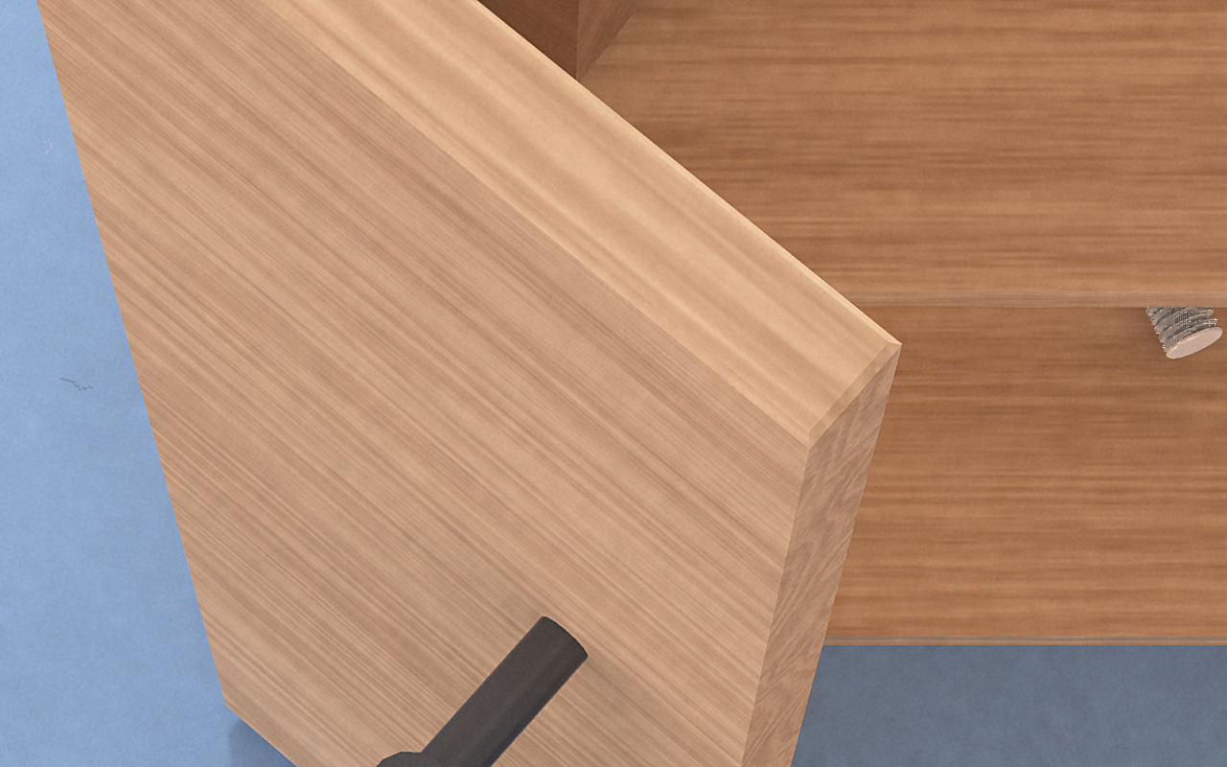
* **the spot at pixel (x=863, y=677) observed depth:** 85 cm
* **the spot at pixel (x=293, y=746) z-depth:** 82 cm
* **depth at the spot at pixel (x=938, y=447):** 85 cm
